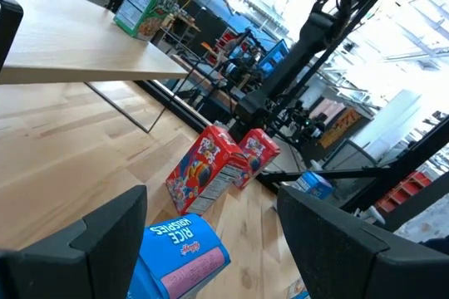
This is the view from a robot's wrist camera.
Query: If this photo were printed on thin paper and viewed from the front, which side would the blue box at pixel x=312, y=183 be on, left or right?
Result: Right
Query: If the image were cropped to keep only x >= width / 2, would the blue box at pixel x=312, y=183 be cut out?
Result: No
